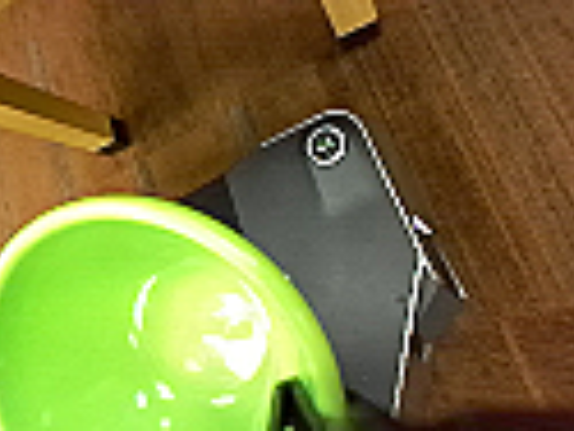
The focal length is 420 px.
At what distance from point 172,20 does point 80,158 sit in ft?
1.54

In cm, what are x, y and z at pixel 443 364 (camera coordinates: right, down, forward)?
(28.1, 27.1, 77.9)

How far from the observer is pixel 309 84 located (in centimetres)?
89.4

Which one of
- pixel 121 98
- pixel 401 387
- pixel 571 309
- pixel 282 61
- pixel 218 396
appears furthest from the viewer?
pixel 121 98

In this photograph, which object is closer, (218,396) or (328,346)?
(328,346)

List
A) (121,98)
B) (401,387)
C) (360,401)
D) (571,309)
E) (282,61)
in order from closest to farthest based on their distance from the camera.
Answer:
(360,401)
(401,387)
(571,309)
(282,61)
(121,98)

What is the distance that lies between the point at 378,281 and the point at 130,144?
0.81m

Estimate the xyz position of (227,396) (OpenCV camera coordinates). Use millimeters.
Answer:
(-24, 73, 166)

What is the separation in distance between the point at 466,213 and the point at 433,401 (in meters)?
0.35

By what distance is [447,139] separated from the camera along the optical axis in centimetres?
79.0

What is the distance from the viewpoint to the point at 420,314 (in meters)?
0.54

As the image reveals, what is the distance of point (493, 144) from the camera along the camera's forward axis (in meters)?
0.77

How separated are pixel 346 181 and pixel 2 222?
125.1 centimetres

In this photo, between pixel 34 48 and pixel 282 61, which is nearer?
pixel 282 61

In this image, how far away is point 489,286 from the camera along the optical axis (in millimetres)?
757

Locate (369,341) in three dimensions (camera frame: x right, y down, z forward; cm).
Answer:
(10.5, 16.2, 54.2)

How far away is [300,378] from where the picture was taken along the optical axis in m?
0.14

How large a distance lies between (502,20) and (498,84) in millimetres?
114

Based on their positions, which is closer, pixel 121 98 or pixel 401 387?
pixel 401 387

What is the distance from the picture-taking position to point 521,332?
0.74 m

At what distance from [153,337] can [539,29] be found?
2.764ft

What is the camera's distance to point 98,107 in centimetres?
114.3

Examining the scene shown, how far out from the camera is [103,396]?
148 millimetres
